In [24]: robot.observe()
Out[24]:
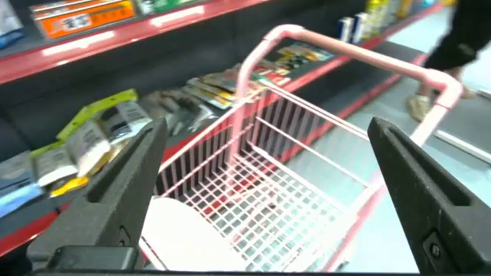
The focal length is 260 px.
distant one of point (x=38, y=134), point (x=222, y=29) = point (x=222, y=29)
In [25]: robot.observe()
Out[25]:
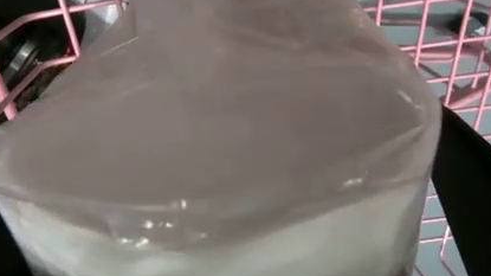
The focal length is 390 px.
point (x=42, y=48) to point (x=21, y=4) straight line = 8 cm
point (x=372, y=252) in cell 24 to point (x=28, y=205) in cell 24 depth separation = 35 cm
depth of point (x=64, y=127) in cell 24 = 90 cm
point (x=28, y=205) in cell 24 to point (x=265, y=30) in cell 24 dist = 116 cm
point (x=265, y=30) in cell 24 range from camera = 128 cm
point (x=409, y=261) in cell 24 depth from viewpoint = 109 cm
